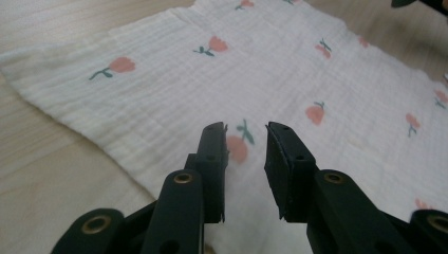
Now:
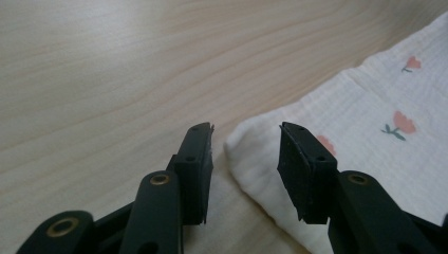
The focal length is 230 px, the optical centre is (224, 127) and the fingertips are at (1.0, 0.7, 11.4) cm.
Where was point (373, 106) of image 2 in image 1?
[192, 34]
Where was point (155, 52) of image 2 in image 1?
out of view
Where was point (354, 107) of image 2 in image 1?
[170, 36]
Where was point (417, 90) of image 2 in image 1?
[244, 21]
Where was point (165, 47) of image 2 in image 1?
out of view
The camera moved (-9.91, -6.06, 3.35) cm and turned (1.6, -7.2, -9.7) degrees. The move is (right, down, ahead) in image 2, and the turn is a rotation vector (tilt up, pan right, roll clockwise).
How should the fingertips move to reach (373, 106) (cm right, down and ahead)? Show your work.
Match in image 1: (192, 34)
Lens distortion: small
Corrected for the turn = (192, 34) rotated by (-1.6, 7.2, 9.7) degrees = (236, 40)
Parallax in x = 236 - 373 = -137 px
Pixels from centre = 236 - 224 = 12 px
Depth = (focal length * move right - pixels from centre * move ahead) / parallax = (230 * (-9.91) - 12 * 3.35) / (-137) = (-2279.3 - 40.2) / (-137) = -2319.5 / (-137) = 16.9 cm
Right of the camera ≈ 11.1 cm
Down from the camera ≈ -1.5 cm
From the fingertips = (right, down, depth) - fingertips = (11.1, -1.5, 16.9) - (1.0, 0.7, 11.4) = (10.1, -2.2, 5.5) cm
Would the fingertips close on that exact spot? no
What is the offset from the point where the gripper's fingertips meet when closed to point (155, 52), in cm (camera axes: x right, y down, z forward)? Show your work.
Match in image 1: out of view, so can't triangulate
Depth ≈ 14.3 cm
Right of the camera = (x - centre x) * depth / focal length = (155 - 224) * 14.3 / 230 = -4.3 cm
Down from the camera = (y - centre y) * depth / focal length = (52 - 127) * 14.3 / 230 = -4.7 cm
From the fingertips = (right, down, depth) - fingertips = (-4.3, -4.7, 14.3) - (1.0, 0.7, 11.4) = (-5.3, -5.4, 2.9) cm
Would the fingertips close on that exact spot? no
